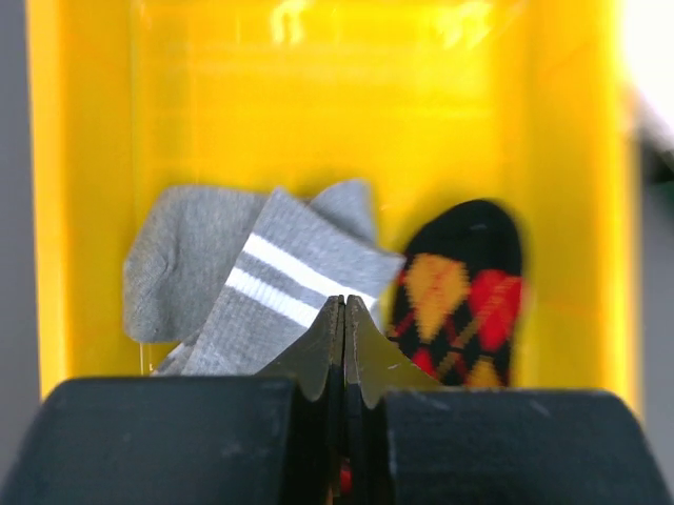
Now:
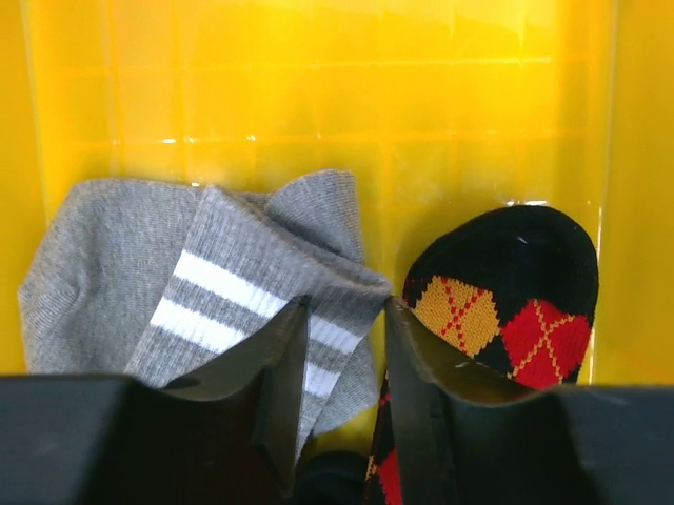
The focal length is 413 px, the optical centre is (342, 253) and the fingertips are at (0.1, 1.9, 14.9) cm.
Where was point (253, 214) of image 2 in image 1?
[308, 207]
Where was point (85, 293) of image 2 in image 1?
[172, 266]
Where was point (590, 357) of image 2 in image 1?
[526, 308]
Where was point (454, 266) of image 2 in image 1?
[435, 244]
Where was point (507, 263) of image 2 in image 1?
[469, 242]
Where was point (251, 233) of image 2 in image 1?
[305, 221]
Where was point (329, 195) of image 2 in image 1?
[357, 195]
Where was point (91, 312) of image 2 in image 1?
[170, 284]
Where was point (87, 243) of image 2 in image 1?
[175, 230]
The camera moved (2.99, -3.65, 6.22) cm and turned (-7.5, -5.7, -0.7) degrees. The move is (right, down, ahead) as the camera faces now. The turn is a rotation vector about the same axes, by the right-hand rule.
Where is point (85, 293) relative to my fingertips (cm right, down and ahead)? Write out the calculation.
Same point in image 1: (172, 266)
Lens distortion: small
With the camera's turn undone = (172, 266) rotated by (7.5, 5.7, 0.7) degrees = (218, 210)
Parallax in x = 218 − 85 = 133 px
Pixels from centre = 218 − 342 = -124 px
Depth = (focal length × move right − pixels from centre × move ahead) ÷ parallax = (413 × 2.99 − (-124) × 6.22) ÷ 133 = (1234.87 − (-771.28)) ÷ 133 = 2006.15 ÷ 133 = 15.1 cm
Right of the camera = (x − centre x) × depth ÷ focal length = (85 − 342) × 15.1 ÷ 413 = -9.4 cm
Down from the camera = (y − centre y) × depth ÷ focal length = (293 − 253) × 15.1 ÷ 413 = 1.5 cm
From the fingertips = (right, down, depth) − fingertips = (-9.4, 1.5, 15.1) − (0.1, 1.9, 14.9) = (-9.5, -0.4, 0.2) cm
Between the fingers? no
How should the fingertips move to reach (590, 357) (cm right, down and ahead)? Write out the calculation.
Same point in image 1: (526, 308)
Lens distortion: small
With the camera's turn undone = (526, 308) rotated by (7.5, 5.7, 0.7) degrees = (575, 258)
Parallax in y = 258 − 357 = -99 px
Pixels from centre = 258 − 253 = 5 px
Depth = (focal length × move down − pixels from centre × move ahead) ÷ parallax = (413 × (-3.65) − 5 × 6.22) ÷ (-99) = (-1507.45 − 31.1) ÷ (-99) = -1538.55 ÷ (-99) = 15.5 cm
Right of the camera = (x − centre x) × depth ÷ focal length = (590 − 342) × 15.5 ÷ 413 = 9.3 cm
Down from the camera = (y − centre y) × depth ÷ focal length = (357 − 253) × 15.5 ÷ 413 = 3.9 cm
From the fingertips = (right, down, depth) − fingertips = (9.3, 3.9, 15.5) − (0.1, 1.9, 14.9) = (9.2, 2.0, 0.6) cm
Between the fingers? no
